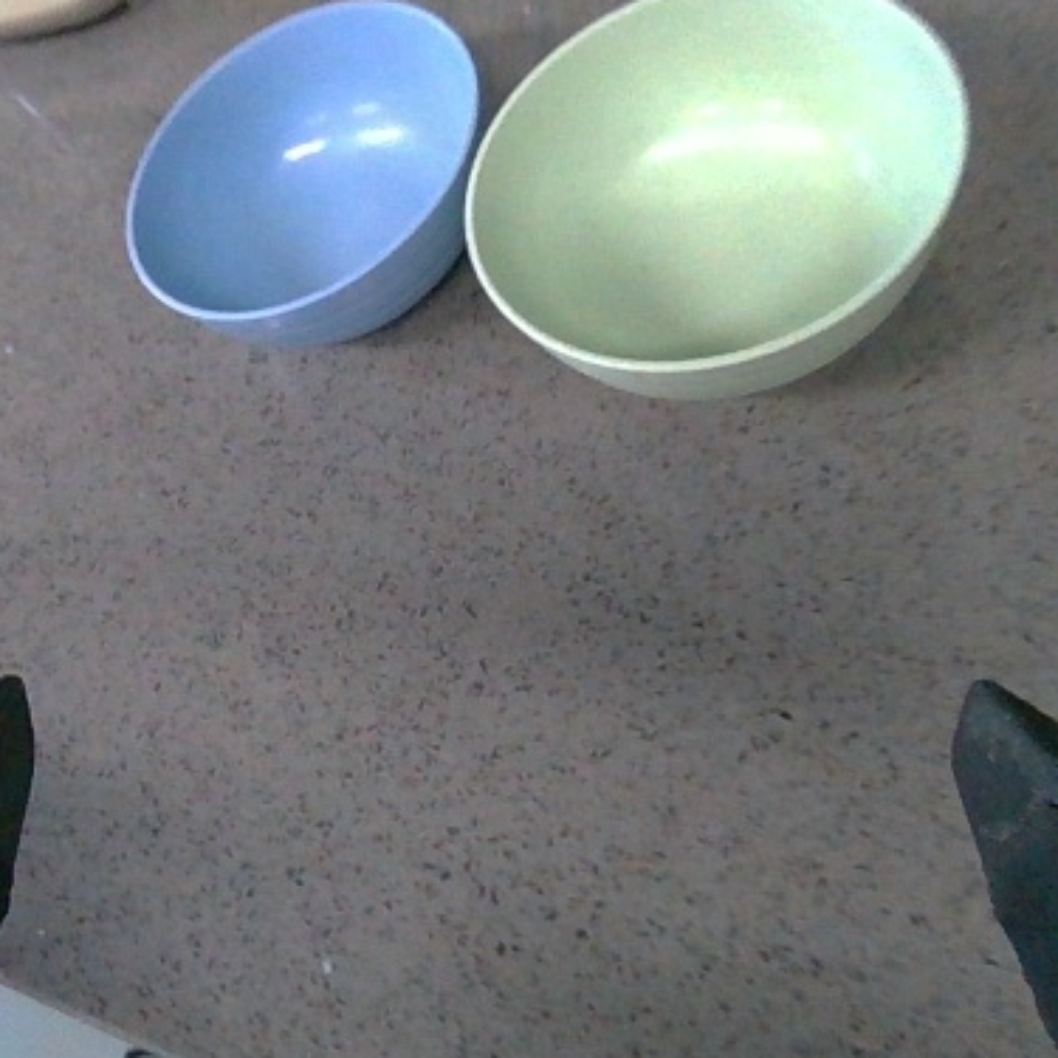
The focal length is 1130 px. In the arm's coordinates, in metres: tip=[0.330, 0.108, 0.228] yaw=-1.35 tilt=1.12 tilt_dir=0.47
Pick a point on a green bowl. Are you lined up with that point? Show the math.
Green bowl: at (709, 190)
Where the gripper would land, going straight down: (807, 961)
Offset right in the image ≈ 0.012 m (measured parallel to the ground, though from here the point appears left of the landing spot)
Offset up in the image ≈ 0.225 m
Image right, in the arm's axes = (cos(yaw), sin(yaw)) = (cos(-1.35), sin(-1.35)) = (0.219, -0.976)
Image up, in the arm's axes = (-sin(yaw), cos(yaw)) = (0.976, 0.219)
Move = offset right * image right + offset up * image up = 0.012 * (0.219, -0.976) + 0.225 * (0.976, 0.219) = (0.222, 0.038) m
Target = tip + move = (0.330, 0.108) + (0.222, 0.038) = (0.552, 0.146) m
Length of the move = sqrt(0.222^2 + 0.038^2) = 0.225 m
Lined up (within 0.02 m)? 0.225 >= 0.02, so no
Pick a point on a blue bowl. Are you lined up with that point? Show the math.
Blue bowl: at (297, 190)
Where the gripper would land, going straight down: (807, 961)
Offset right in the image ≈ -0.136 m
Offset up in the image ≈ 0.277 m
Image right, in the arm's axes = (cos(yaw), sin(yaw)) = (cos(-1.35), sin(-1.35)) = (0.219, -0.976)
Image up, in the arm's axes = (-sin(yaw), cos(yaw)) = (0.976, 0.219)
Move = offset right * image right + offset up * image up = -0.136 * (0.219, -0.976) + 0.277 * (0.976, 0.219) = (0.241, 0.193) m
Target = tip + move = (0.330, 0.108) + (0.241, 0.193) = (0.571, 0.301) m
Length of the move = sqrt(0.241^2 + 0.193^2) = 0.309 m
Lined up (within 0.02 m)? 0.309 >= 0.02, so no
